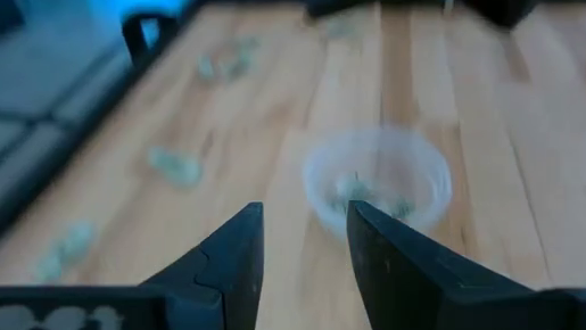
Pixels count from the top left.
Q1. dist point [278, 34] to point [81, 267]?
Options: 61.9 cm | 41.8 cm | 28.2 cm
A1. 41.8 cm

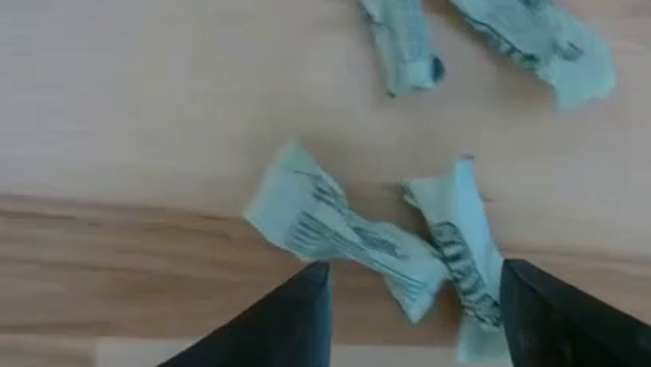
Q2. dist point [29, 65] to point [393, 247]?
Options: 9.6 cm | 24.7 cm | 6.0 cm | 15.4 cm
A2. 9.6 cm

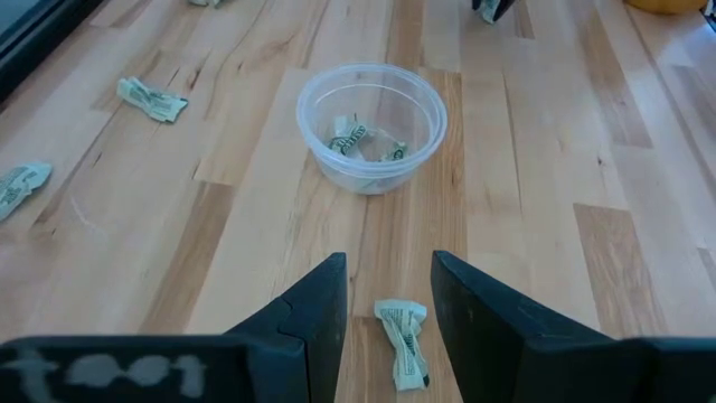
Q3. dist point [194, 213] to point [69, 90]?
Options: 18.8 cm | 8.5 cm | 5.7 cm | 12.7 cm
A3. 18.8 cm

